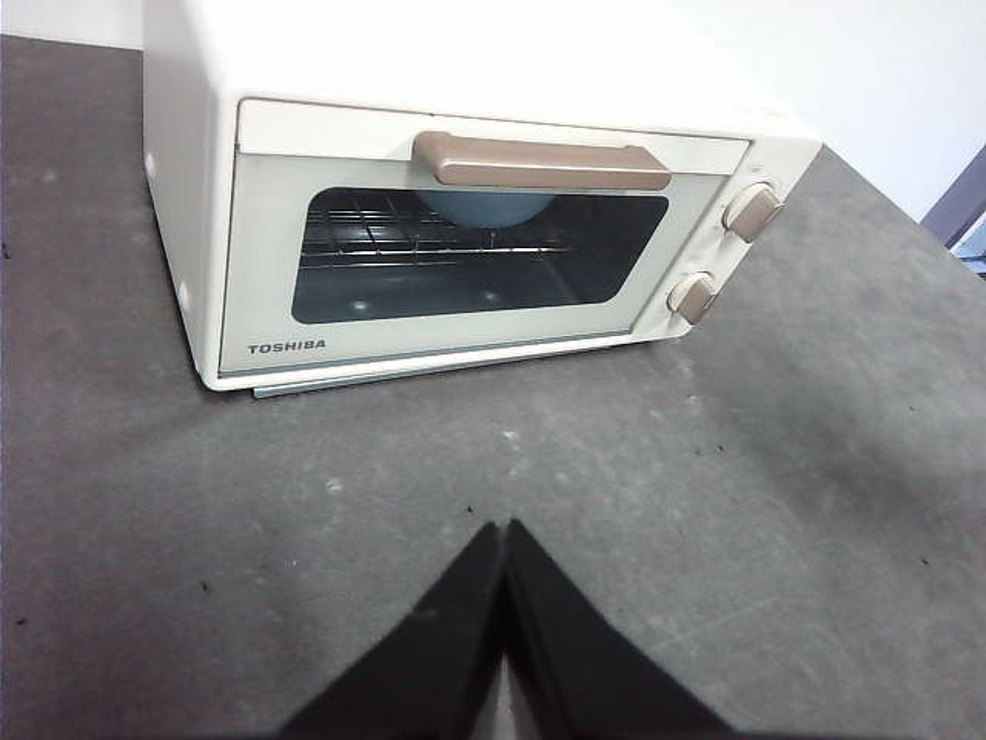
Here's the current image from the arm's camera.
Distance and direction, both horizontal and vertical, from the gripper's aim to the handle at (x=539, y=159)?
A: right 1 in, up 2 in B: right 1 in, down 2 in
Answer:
A
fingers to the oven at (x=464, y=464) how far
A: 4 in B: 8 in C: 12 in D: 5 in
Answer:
C
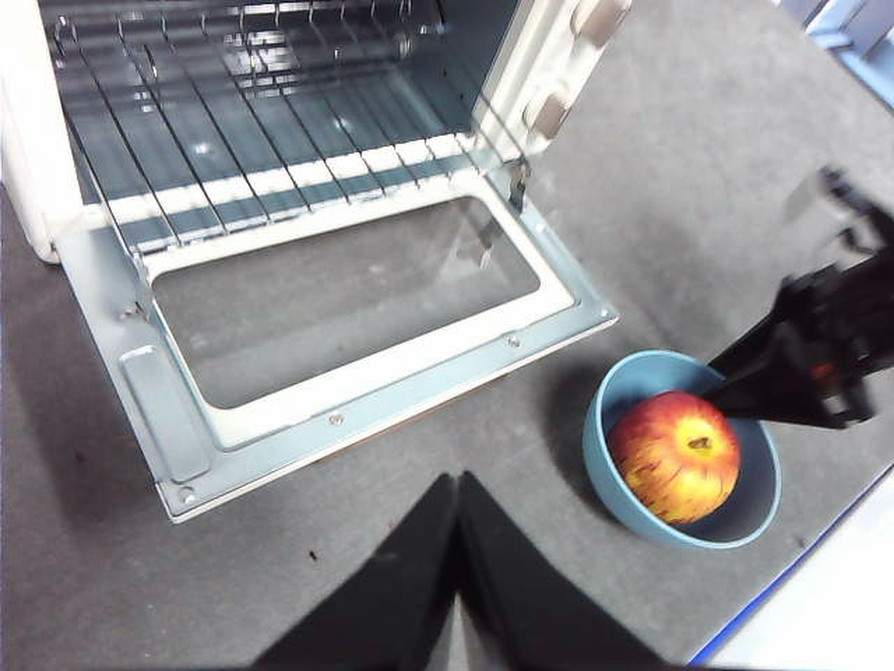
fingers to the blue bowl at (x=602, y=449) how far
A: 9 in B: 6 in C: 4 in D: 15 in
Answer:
A
